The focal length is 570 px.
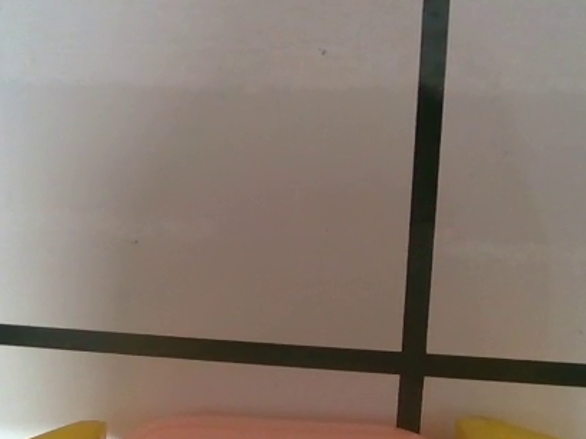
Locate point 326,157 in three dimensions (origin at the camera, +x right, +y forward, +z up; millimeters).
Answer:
(5, 91, 10)

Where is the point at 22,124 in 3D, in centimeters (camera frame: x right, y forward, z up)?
(-4.6, 9.5, 1.6)

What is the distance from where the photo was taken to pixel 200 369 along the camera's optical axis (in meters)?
0.097

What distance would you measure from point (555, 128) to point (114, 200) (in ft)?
0.234

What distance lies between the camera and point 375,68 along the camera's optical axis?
3.51 inches

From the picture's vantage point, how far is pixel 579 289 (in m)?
0.090

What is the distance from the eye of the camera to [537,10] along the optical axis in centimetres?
8.6

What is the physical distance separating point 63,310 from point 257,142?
46 millimetres

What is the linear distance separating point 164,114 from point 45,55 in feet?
0.074

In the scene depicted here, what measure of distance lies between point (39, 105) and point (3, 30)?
14 millimetres

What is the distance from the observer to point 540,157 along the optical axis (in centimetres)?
8.9

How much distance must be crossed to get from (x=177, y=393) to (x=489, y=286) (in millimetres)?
56

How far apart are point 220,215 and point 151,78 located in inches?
0.99

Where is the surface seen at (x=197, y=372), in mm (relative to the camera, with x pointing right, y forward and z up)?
(-17, 97, -27)

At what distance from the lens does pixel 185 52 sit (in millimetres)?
91

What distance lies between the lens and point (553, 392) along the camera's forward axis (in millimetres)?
92

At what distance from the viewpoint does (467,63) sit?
0.088 m

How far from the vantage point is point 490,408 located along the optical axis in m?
0.094
